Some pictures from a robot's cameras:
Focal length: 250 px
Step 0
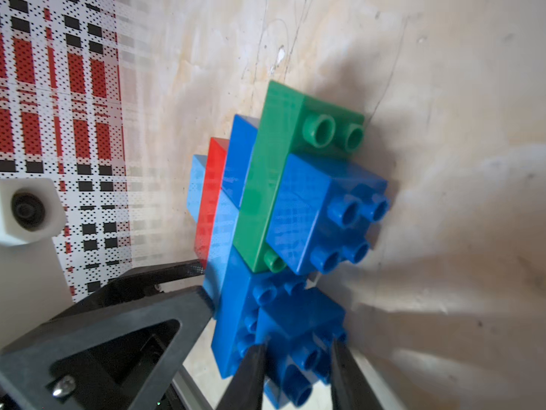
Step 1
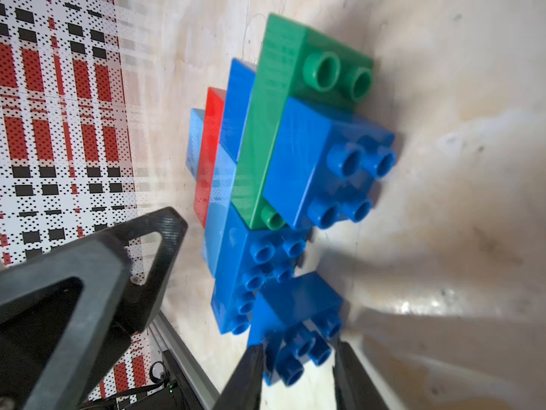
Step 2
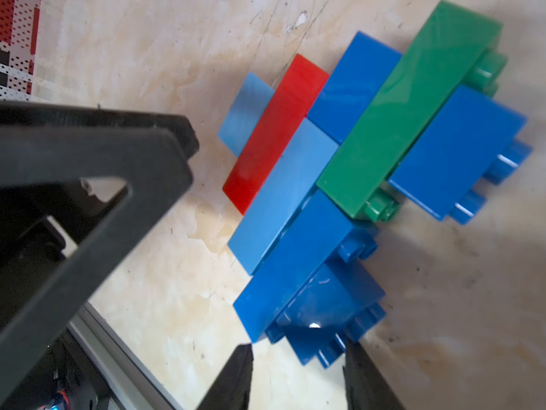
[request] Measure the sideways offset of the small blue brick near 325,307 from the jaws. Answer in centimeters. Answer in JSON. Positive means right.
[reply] {"right_cm": 1.1}
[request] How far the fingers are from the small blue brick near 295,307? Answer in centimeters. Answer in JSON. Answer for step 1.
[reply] {"estimate_cm": 2.0}
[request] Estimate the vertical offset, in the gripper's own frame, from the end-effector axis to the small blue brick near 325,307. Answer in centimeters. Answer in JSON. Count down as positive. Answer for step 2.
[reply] {"down_cm": -1.9}
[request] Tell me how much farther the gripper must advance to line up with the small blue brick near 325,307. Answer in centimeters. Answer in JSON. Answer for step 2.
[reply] {"estimate_cm": 0.8}
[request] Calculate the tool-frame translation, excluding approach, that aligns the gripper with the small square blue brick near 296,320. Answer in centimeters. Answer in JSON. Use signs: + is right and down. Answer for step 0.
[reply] {"right_cm": 0.0, "down_cm": -1.7}
